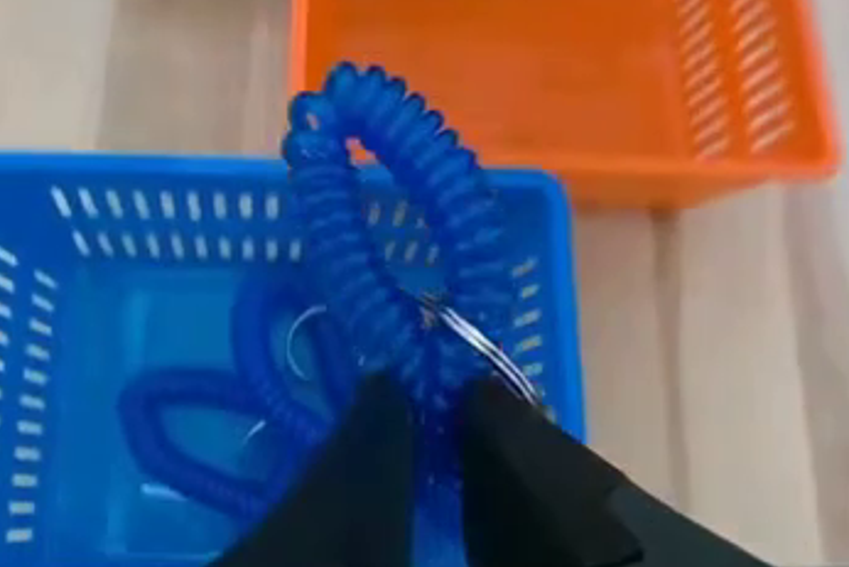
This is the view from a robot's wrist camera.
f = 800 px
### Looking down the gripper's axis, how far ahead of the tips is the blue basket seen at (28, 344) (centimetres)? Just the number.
10.2

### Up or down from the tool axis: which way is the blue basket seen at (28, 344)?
down

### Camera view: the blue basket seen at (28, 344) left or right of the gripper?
left

